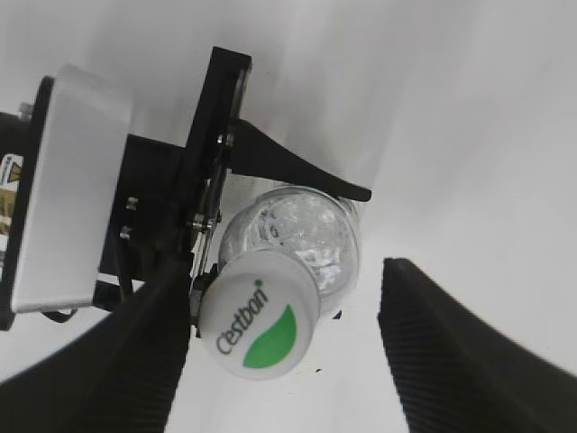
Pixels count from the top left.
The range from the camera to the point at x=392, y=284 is 0.11 m.
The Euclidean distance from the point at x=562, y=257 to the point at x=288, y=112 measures 0.18 m.
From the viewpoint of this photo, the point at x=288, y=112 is 0.27 m away.
